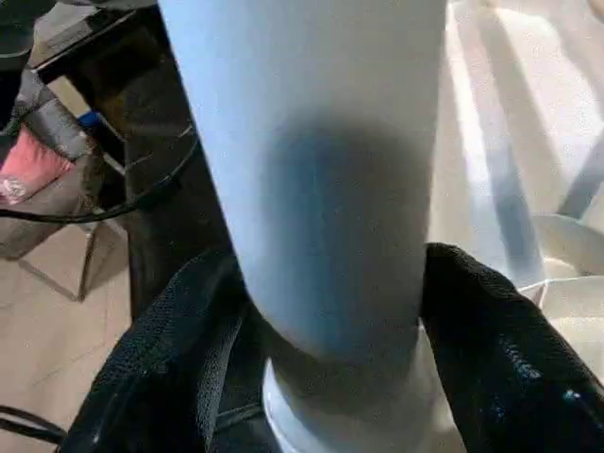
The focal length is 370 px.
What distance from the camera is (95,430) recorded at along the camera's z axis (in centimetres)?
5.4

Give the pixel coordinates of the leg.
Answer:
(322,189)

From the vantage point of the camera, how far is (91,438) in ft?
0.178
